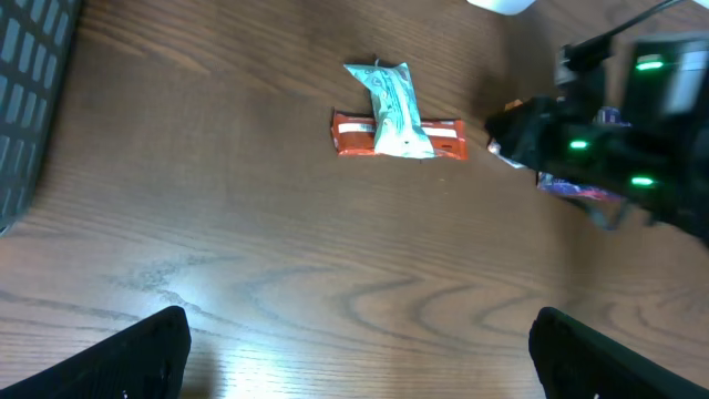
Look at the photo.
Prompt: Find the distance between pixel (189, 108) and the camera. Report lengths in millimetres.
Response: 366

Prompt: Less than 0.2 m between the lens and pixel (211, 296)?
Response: no

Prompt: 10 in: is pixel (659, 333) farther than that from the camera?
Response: yes

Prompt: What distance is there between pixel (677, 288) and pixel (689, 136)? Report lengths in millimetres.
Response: 522

